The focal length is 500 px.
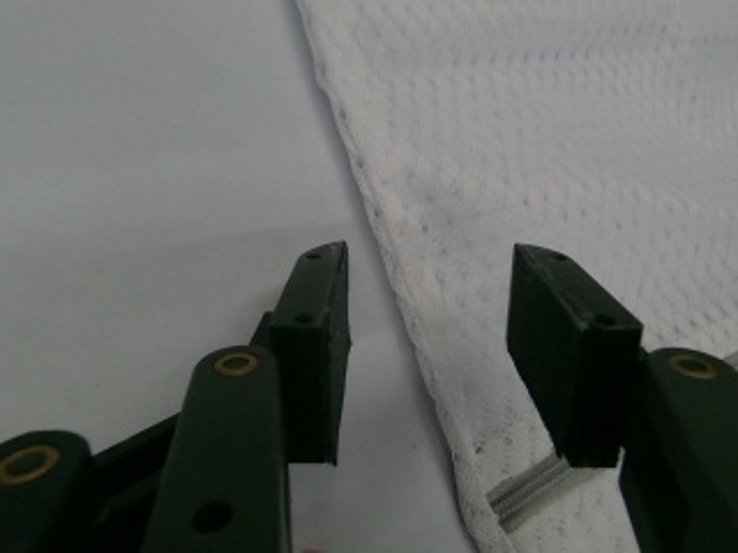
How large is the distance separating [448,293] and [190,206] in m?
0.07

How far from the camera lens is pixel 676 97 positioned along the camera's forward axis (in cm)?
19.1

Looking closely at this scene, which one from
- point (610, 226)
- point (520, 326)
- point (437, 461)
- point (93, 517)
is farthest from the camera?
point (610, 226)

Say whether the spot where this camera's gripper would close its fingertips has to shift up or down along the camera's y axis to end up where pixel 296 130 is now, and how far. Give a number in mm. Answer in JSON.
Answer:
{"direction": "up", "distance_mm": 44}

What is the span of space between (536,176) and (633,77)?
0.07m

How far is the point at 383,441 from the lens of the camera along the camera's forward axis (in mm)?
121

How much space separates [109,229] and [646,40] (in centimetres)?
19.8

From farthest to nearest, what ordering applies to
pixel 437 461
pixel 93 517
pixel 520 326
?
pixel 437 461
pixel 520 326
pixel 93 517

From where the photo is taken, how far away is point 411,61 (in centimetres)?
14.2

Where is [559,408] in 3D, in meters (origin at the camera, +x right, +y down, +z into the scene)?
(0.030, 0.021, 0.079)

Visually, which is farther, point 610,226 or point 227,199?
point 610,226

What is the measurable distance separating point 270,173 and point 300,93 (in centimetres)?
2.5

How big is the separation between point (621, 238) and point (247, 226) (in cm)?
12.0

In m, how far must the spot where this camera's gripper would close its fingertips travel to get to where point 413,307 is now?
0.02

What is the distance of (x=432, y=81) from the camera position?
0.14 meters

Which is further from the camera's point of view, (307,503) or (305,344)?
(307,503)

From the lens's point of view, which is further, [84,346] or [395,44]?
[395,44]

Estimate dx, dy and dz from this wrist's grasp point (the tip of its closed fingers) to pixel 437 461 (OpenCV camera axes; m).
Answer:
(0.004, 0.040, 0.013)

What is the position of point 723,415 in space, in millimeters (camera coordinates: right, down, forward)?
(44, 17, 60)

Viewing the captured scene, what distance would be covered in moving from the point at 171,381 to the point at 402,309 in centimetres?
5.7

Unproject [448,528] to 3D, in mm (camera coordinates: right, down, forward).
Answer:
(20, 62, 122)

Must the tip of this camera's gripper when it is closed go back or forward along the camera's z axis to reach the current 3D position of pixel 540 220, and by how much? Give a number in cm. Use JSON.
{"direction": "forward", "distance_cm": 3.9}

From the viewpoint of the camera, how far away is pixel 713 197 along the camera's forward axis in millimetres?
185

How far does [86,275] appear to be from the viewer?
4.12 inches

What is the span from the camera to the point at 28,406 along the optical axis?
0.10 m

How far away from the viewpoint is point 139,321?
10.7 centimetres

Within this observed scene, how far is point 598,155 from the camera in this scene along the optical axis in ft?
0.55
